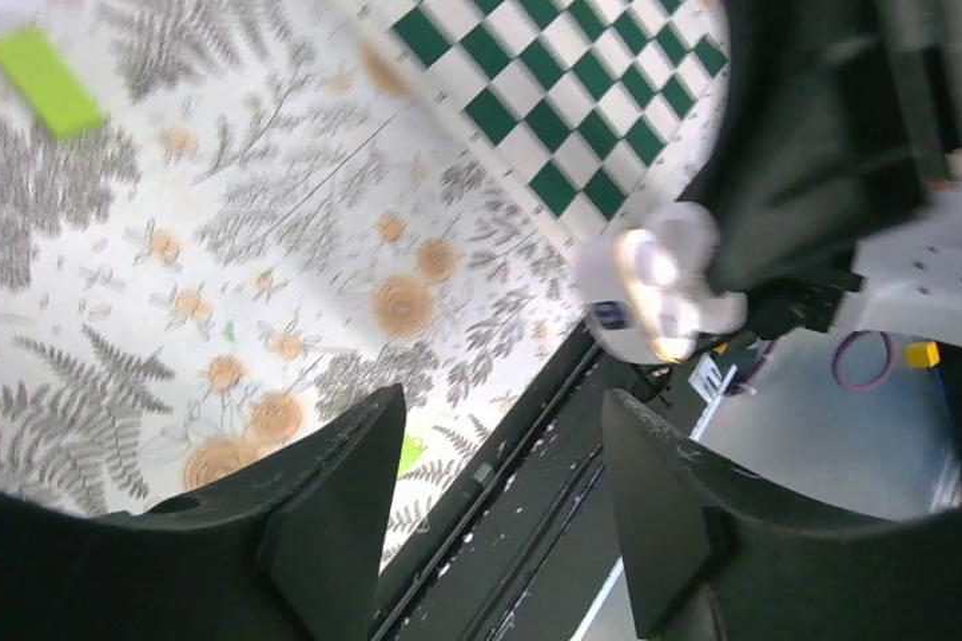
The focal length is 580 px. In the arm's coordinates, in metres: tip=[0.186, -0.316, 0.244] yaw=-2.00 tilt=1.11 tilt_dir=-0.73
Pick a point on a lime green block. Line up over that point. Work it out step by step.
Lime green block: at (24, 54)
Spot straight below the gripper: (300, 407)
Offset right in the image ≈ -0.147 m
Offset up in the image ≈ 0.174 m
Image right, in the arm's axes = (cos(yaw), sin(yaw)) = (cos(-2.00), sin(-2.00)) = (-0.416, -0.909)
Image up, in the arm's axes = (-sin(yaw), cos(yaw)) = (0.909, -0.416)
Move = offset right × image right + offset up × image up = -0.147 × (-0.416, -0.909) + 0.174 × (0.909, -0.416) = (0.219, 0.061) m
New position = tip + move = (0.186, -0.316) + (0.219, 0.061) = (0.405, -0.255) m
Distance to move = √(0.219² + 0.061²) = 0.227 m
Already lined up (within 0.02 m)? 0.227 ≥ 0.02, so no
